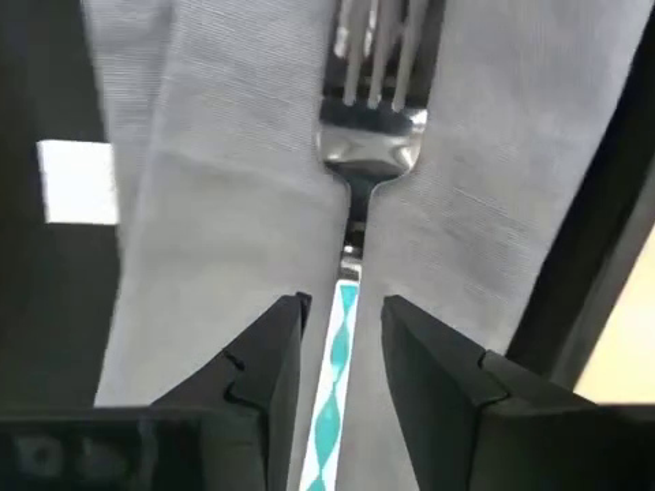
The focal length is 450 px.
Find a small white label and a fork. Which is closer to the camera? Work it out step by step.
Small white label: at (75, 162), depth: about 13.2 cm
Fork: at (388, 29), depth: about 11.0 cm
Compare the depths: 11.0 < 13.2
Answer: fork
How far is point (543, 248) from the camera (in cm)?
12.8
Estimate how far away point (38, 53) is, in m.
0.121
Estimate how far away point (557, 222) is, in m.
0.125
